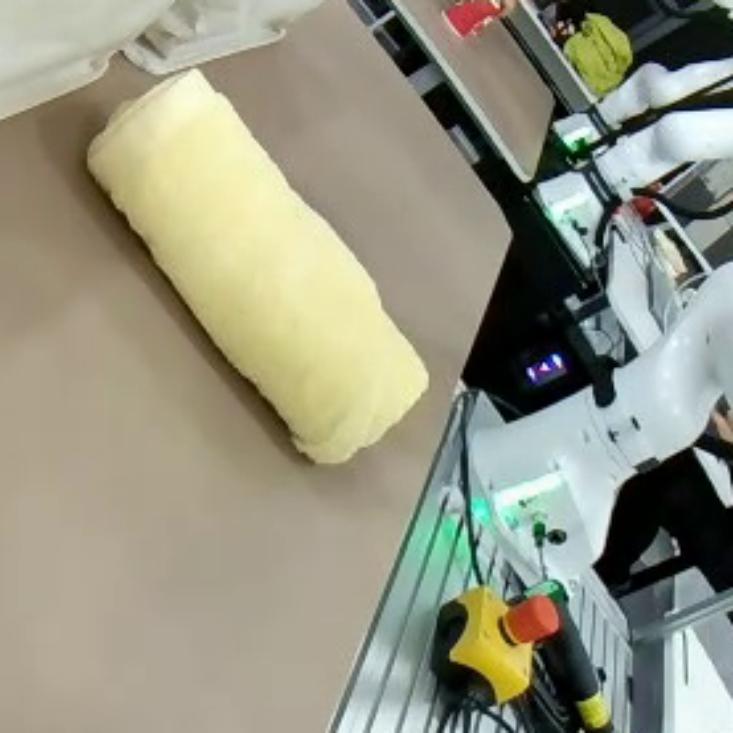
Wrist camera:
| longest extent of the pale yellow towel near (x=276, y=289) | 20.8 centimetres |
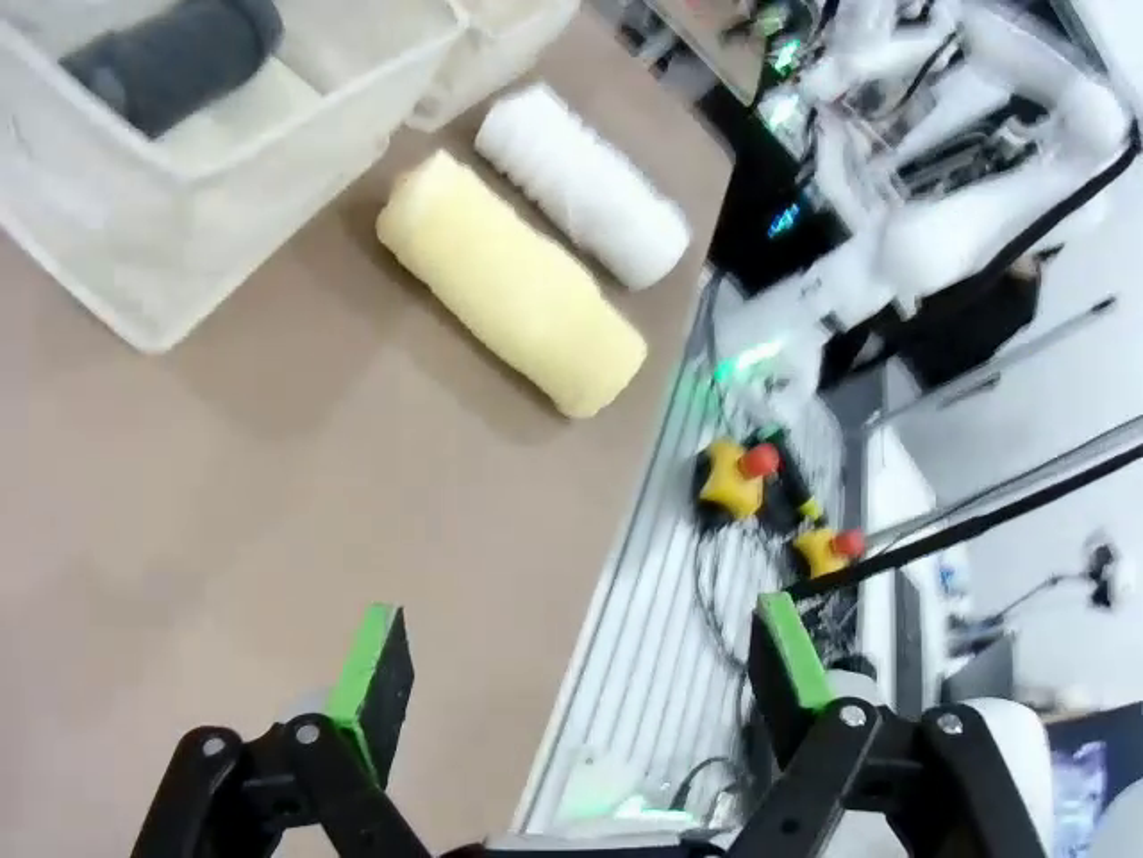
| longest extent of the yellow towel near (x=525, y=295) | 20.9 centimetres |
